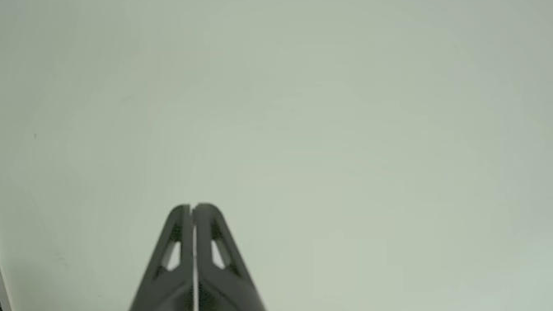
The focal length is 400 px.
<question>What's the camera's distance to pixel (119, 28)? In meters, please. A rough figure will do.</question>
<answer>Depth: 0.63 meters.</answer>
<question>Give me the range from the camera to pixel (100, 237). In meters, please. A rough figure will do.</question>
<answer>Roughly 0.77 meters.</answer>
<question>how far apart pixel (119, 28) and pixel (100, 237)
In meters, please. A rough figure will do.</question>
<answer>Looks like 0.41 meters.</answer>
<question>Pixel (153, 71) — depth? In meters, please. A rough figure will do.</question>
<answer>Close to 0.66 meters.</answer>
